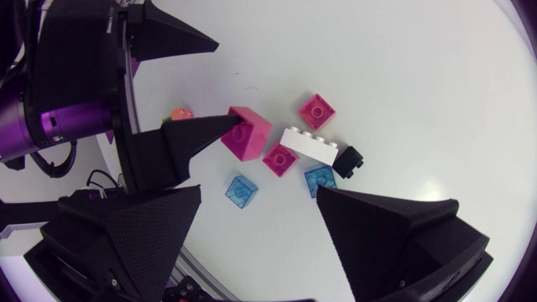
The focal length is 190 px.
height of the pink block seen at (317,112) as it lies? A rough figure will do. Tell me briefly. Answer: It stands 1 inch high.
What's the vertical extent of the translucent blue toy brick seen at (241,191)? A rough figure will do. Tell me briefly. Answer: It's 1 inch tall.
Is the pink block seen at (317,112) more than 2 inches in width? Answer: no
